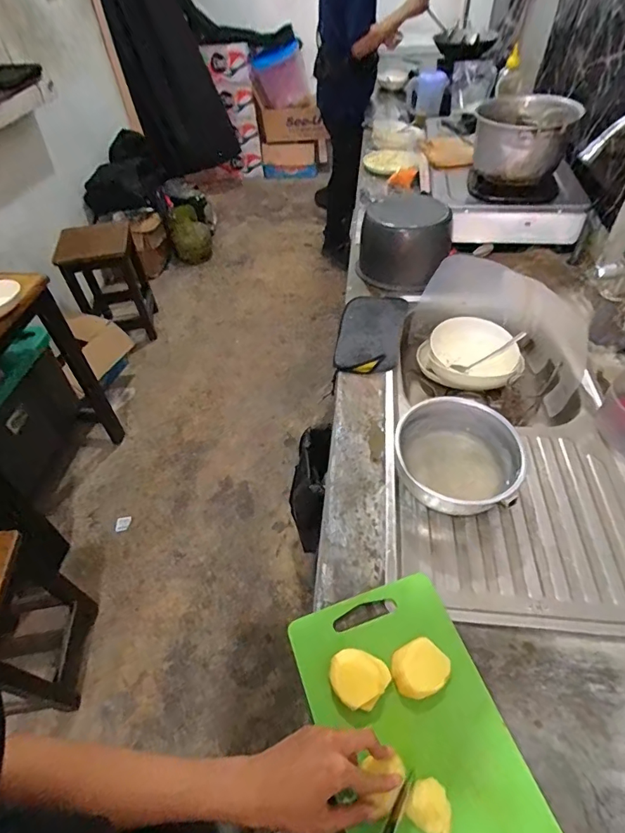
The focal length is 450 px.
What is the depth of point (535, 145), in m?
0.973
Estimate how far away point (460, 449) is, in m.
0.664
